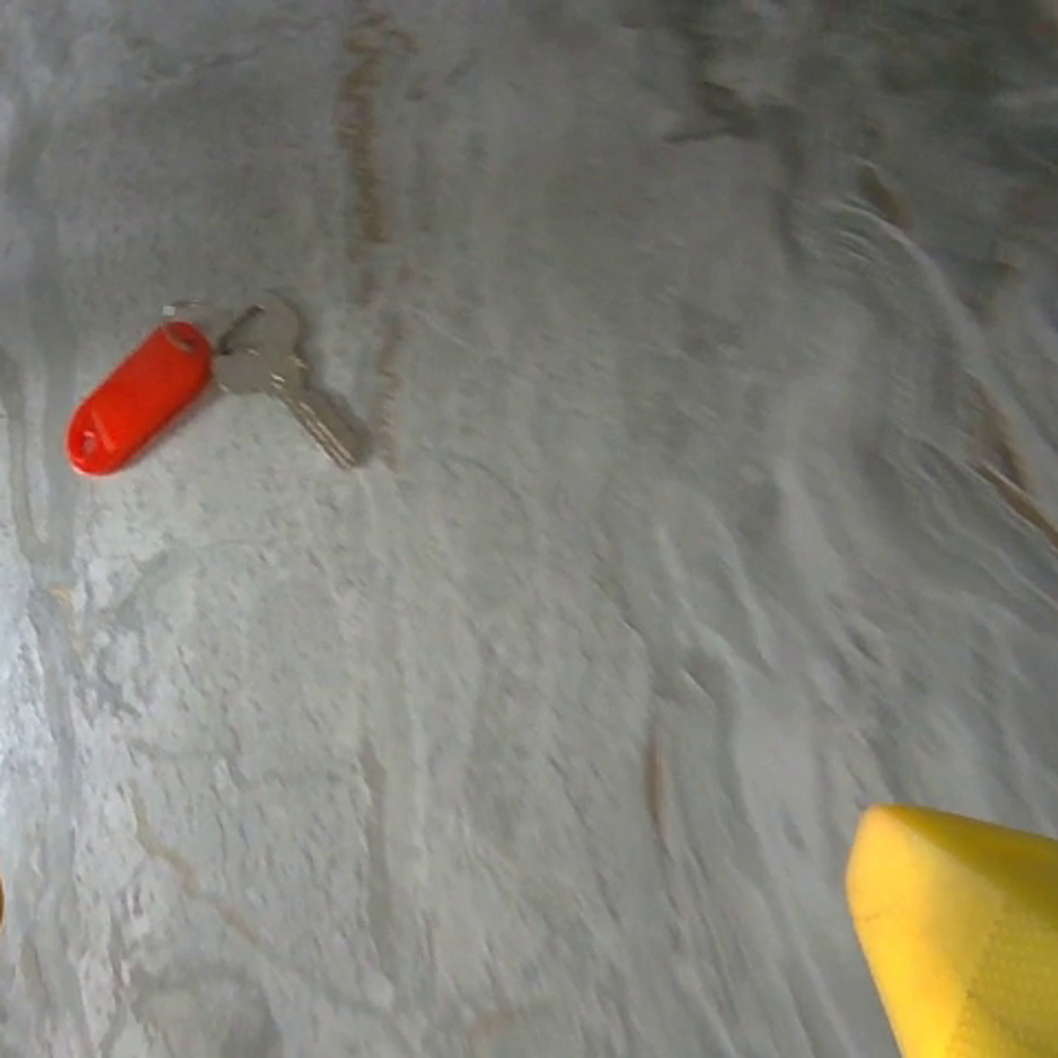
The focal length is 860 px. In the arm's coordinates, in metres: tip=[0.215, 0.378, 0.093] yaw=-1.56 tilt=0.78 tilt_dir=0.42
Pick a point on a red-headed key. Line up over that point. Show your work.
Red-headed key: at (164, 373)
Where the gripper would land: (572, 812)
Error right in the image ~ -0.093 m
Error up in the image ~ 0.103 m
Image right, in the arm's axes = (cos(yaw), sin(yaw)) = (cos(-1.56), sin(-1.56)) = (0.011, -1.000)
Image up, in the arm's axes = (-sin(yaw), cos(yaw)) = (1.000, 0.011)
Move = error right * image right + error up * image up = -0.093 * (0.011, -1.000) + 0.103 * (1.000, 0.011) = (0.102, 0.094) m
Goal = tip + move = (0.215, 0.378) + (0.102, 0.094) = (0.317, 0.472) m
Distance to move = sqrt(0.102**2 + 0.094**2) = 0.139 m
Already lined up (within 0.02 m)? 0.139 >= 0.02, so no
